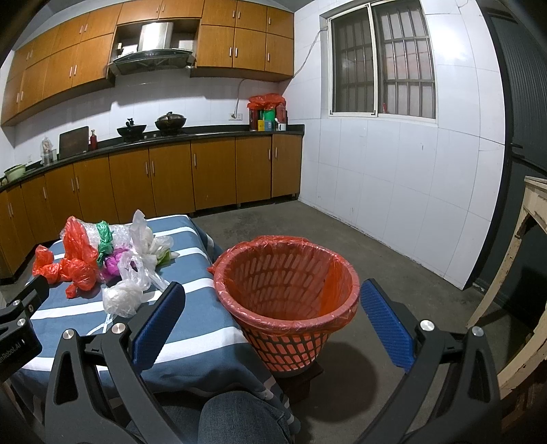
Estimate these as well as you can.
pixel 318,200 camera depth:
215.9cm
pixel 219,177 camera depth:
190.4cm
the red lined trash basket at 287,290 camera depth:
56.0cm
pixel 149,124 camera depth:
181.0cm
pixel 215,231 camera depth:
170.4cm
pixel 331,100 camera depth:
179.3cm
